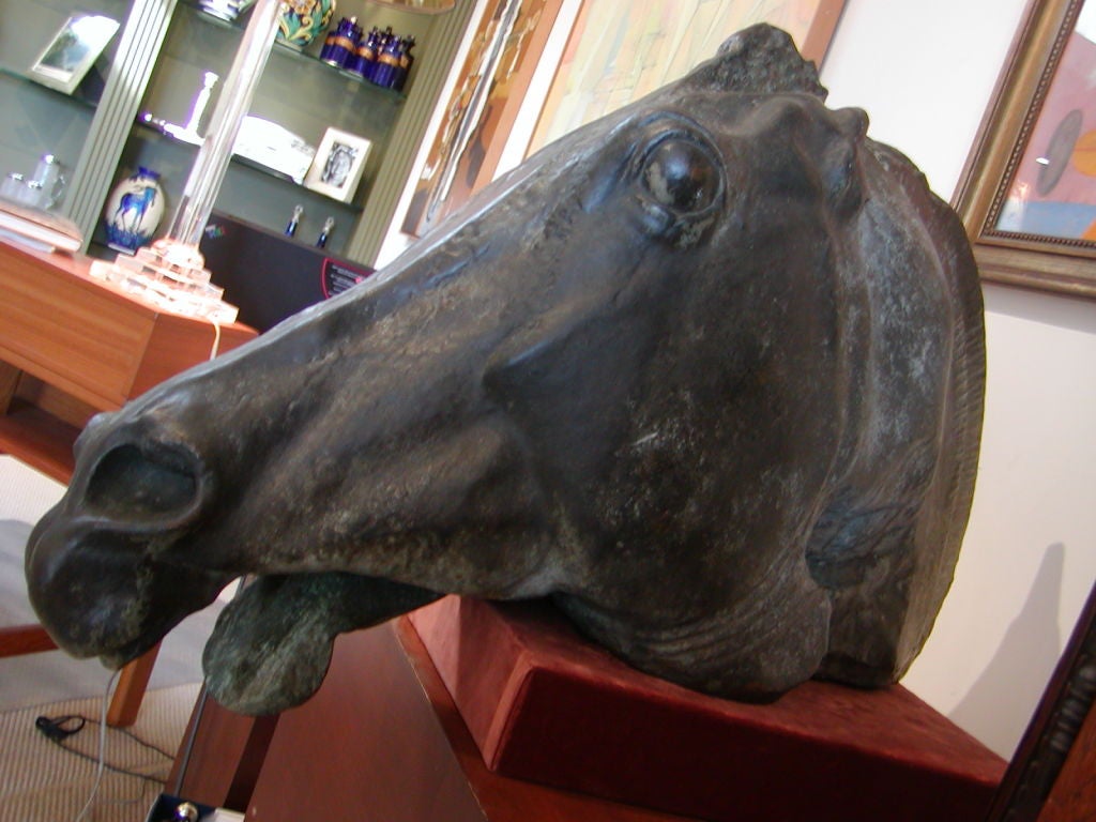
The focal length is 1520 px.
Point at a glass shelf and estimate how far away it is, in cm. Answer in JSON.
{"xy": [242, 163], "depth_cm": 375.6}
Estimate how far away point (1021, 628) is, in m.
1.576
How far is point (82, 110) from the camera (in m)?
3.564
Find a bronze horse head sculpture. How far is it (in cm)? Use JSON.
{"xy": [579, 421], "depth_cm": 136.6}
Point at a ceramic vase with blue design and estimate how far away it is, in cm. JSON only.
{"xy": [134, 211], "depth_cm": 353.0}
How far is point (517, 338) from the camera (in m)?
1.359
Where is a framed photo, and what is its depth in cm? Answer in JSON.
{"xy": [74, 51], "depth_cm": 350.1}
